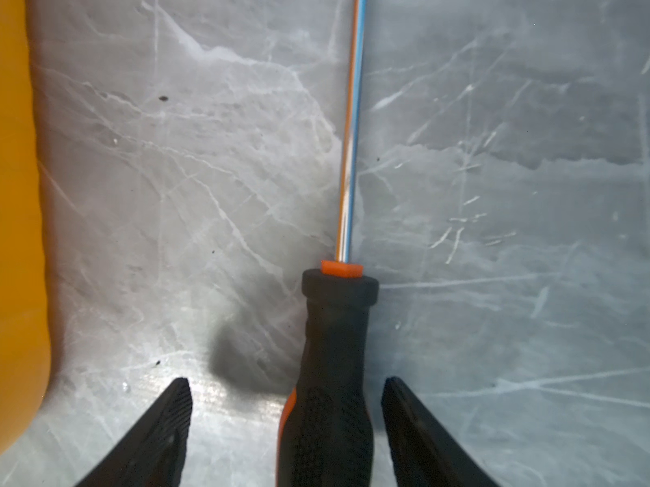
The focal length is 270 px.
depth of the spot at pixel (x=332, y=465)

0.082 metres from the camera.

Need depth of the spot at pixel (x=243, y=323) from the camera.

The spot at pixel (x=243, y=323) sits about 0.104 metres away.

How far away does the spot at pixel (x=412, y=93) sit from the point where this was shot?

Depth: 0.100 metres.

